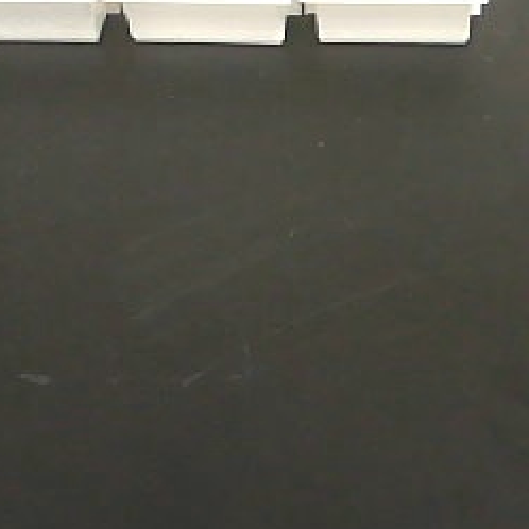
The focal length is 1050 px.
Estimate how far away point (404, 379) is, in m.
0.666
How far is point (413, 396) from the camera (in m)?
0.655
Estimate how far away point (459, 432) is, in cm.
64.2
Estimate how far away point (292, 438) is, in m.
0.634
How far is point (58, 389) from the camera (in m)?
0.657
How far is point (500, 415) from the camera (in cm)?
64.8
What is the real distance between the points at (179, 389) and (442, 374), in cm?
16.7
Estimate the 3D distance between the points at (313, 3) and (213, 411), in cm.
39.1
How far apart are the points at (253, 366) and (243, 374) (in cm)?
1.0
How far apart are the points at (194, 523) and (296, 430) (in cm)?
8.6
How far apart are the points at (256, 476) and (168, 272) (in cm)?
18.6
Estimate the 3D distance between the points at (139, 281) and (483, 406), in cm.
25.4
